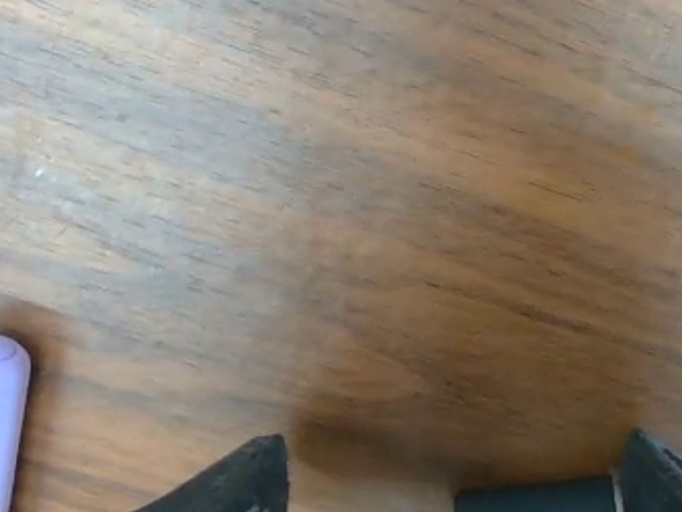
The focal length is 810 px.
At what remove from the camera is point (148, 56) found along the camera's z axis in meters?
0.142

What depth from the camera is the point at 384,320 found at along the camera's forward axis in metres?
0.146

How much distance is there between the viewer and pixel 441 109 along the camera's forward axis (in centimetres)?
13.4

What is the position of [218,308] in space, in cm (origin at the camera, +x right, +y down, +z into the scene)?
(-2.2, 1.0, 15.2)

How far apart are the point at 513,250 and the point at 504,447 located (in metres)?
0.038

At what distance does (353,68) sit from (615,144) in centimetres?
4.4

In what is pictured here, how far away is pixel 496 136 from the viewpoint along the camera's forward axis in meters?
0.133

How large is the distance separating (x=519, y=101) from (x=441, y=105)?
0.013 m

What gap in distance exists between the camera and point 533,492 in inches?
5.74

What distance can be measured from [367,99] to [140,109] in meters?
0.039

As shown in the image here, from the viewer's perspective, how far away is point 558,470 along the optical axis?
14.7cm

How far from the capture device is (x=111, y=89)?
0.145 metres

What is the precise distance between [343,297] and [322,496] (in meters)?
0.042

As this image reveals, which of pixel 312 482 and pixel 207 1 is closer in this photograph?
pixel 207 1

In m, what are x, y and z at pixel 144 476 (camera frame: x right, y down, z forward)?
(-0.039, 0.045, 0.166)

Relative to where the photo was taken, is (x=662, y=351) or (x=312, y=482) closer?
(x=662, y=351)

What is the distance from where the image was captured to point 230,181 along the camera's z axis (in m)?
0.145

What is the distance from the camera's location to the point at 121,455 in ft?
0.543

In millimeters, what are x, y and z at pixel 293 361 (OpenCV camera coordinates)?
(-9, 20, 152)
